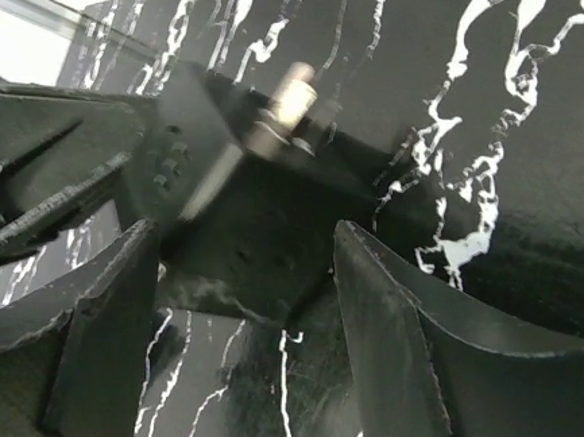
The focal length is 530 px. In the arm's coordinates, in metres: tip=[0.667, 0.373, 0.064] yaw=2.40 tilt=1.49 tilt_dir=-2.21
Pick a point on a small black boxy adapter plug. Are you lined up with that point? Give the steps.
Small black boxy adapter plug: at (234, 180)
Where the gripper would land if lowered vertically: (245, 233)
Offset right in the picture ≈ 0.012 m (measured parallel to the ground, though from here the point appears left of the landing spot)
Offset up in the picture ≈ 0.006 m
Picture right, in the arm's axes = (cos(yaw), sin(yaw)) = (cos(2.40), sin(2.40)) = (-0.737, 0.675)
Picture up, in the arm's axes = (-sin(yaw), cos(yaw)) = (-0.675, -0.737)
Move = offset right × picture right + offset up × picture up = 0.012 × (-0.737, 0.675) + 0.006 × (-0.675, -0.737) = (-0.013, 0.004) m
New position = tip + move = (0.667, 0.373) + (-0.013, 0.004) = (0.654, 0.377) m
Length of the move = √((-0.013)² + 0.004²) = 0.014 m
Lined up (within 0.02 m)? 0.014 < 0.02, so yes
